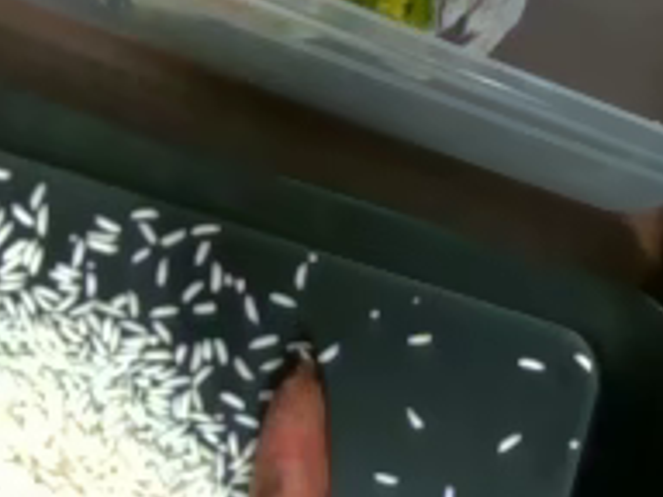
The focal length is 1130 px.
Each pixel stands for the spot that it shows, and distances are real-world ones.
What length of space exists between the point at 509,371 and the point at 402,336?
3.0 centimetres

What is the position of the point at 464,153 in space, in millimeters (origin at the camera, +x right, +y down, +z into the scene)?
(35, -24, 288)

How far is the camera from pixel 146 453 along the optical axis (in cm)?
28.0

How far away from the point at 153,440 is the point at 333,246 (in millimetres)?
64

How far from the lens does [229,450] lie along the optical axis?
28.3 cm

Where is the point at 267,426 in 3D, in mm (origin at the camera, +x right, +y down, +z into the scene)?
(-14, 43, 274)

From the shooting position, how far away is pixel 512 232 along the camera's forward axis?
0.299m

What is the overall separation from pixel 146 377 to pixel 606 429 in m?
0.118

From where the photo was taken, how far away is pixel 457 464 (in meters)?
0.290

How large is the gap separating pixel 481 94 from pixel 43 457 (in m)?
0.140

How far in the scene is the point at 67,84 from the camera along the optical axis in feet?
0.944

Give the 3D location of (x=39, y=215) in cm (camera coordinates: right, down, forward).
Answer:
(-6.7, -0.8, 28.2)

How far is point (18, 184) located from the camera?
0.925ft

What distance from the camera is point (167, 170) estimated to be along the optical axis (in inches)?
11.02

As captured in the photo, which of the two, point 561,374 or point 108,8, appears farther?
point 561,374

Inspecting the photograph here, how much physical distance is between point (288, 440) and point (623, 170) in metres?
0.101

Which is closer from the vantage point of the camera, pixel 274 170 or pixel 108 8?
pixel 108 8

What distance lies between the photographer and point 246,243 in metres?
0.288

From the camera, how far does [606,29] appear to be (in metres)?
0.307

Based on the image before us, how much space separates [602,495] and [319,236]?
100 millimetres
